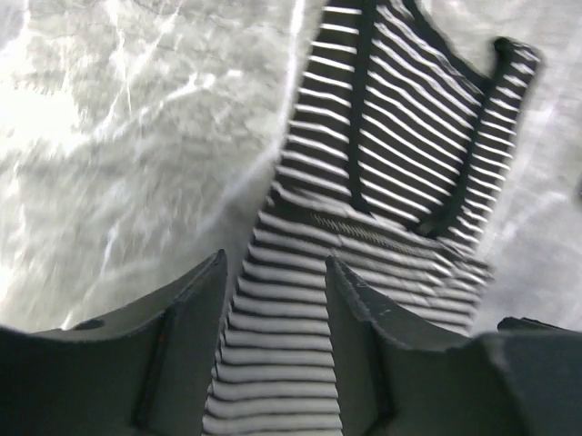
Check whether the spot at [55, 277] lies at a greater depth than the spot at [411, 184].
=> nope
How far from the camera would you say the spot at [562, 158] is?
=> 362 millimeters
Please report the distance between the lens and the spot at [423, 282].
=> 292 millimeters
From the camera, how far is the spot at [316, 153]?
=> 219 millimeters
Need depth of the spot at [255, 310] from the camera.
=> 219 millimeters
